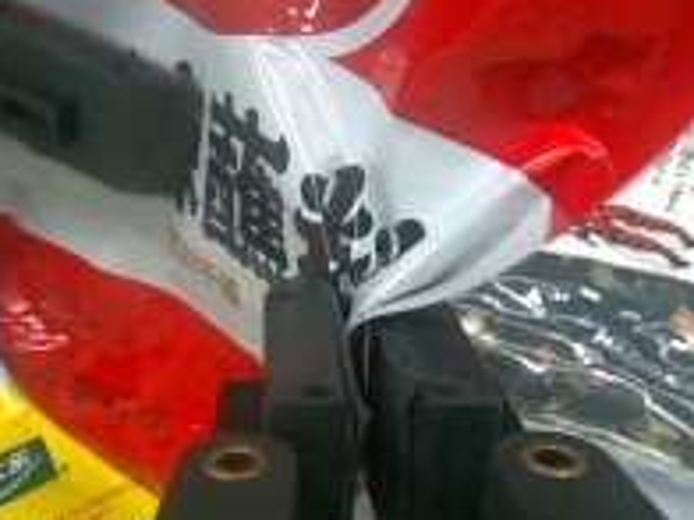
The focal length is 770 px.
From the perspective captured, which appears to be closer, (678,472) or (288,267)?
(288,267)

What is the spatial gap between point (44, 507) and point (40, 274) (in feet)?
0.23

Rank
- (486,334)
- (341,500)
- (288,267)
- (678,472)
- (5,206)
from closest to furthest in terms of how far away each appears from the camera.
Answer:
(341,500)
(288,267)
(5,206)
(678,472)
(486,334)

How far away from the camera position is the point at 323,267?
3.78 inches

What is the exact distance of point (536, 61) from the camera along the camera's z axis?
77 millimetres

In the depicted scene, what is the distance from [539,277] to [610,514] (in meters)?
0.18

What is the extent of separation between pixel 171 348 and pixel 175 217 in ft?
0.11

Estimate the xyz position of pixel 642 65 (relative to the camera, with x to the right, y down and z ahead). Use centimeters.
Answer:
(2.7, -1.8, 7.3)

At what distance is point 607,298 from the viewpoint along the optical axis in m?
0.23

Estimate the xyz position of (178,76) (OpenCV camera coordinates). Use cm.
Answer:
(-2.3, -2.5, 10.2)

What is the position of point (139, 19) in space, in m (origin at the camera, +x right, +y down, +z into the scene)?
(-0.028, -0.033, 0.104)

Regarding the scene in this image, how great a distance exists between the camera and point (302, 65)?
0.09 meters

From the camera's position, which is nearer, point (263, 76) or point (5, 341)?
point (263, 76)

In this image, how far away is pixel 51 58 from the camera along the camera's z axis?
9.8cm

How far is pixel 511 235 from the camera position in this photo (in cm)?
8.4

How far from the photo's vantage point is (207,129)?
4.11 inches

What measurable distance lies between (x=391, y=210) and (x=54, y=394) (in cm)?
11.2

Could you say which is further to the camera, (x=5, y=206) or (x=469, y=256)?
(x=5, y=206)

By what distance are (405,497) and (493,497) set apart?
12mm

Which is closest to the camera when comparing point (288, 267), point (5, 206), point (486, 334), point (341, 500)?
point (341, 500)

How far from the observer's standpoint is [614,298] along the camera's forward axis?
0.23 meters

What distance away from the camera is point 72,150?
0.363 feet
